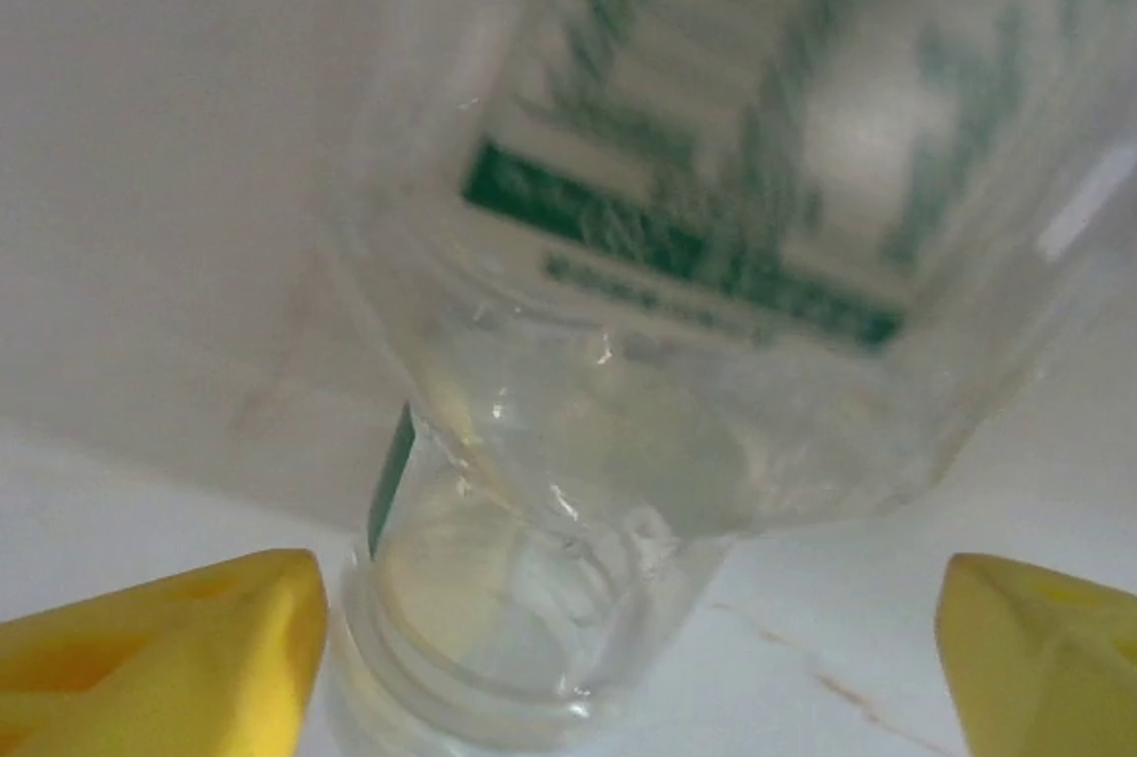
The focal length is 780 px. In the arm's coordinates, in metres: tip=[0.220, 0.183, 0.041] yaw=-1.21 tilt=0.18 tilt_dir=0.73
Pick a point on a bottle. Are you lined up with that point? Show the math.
Bottle: at (750, 150)
Spot straight below the gripper: (646, 495)
Gap right in the picture ≈ 0.014 m
Gap up in the picture ≈ 0.050 m
Picture right, in the arm's axes = (cos(yaw), sin(yaw)) = (cos(-1.21), sin(-1.21)) = (0.353, -0.936)
Picture up, in the arm's axes = (-sin(yaw), cos(yaw)) = (0.936, 0.353)
Move = gap right × picture right + gap up × picture up = 0.014 × (0.353, -0.936) + 0.050 × (0.936, 0.353) = (0.052, 0.005) m
New position = tip + move = (0.220, 0.183) + (0.052, 0.005) = (0.272, 0.188) m
Length of the move = √(0.052² + 0.005²) = 0.052 m
Lined up (within 0.02 m)? 0.052 ≥ 0.02, so no
